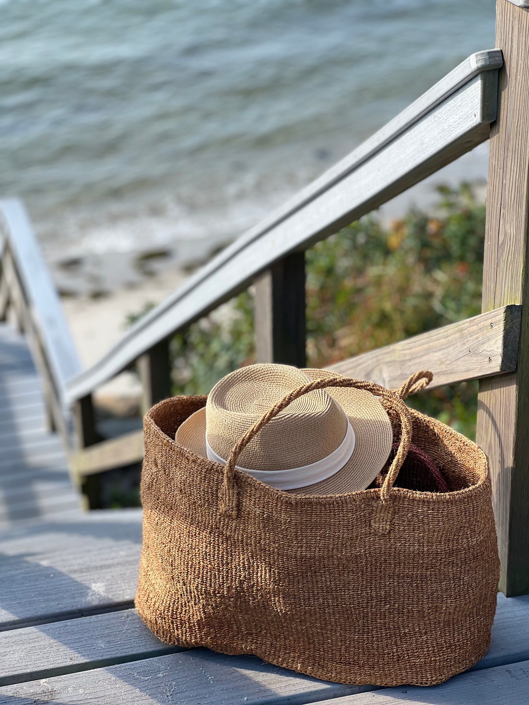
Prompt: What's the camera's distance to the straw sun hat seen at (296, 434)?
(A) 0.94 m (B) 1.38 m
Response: B

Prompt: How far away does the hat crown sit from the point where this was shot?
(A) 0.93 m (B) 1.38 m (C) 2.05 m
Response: B

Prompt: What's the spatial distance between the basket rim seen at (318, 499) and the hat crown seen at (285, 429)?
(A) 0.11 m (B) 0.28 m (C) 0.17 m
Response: A

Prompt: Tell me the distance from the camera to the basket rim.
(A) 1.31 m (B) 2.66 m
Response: A

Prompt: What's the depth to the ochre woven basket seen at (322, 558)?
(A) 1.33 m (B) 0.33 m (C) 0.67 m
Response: A

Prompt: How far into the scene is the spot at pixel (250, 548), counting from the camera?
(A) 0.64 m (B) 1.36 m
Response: B

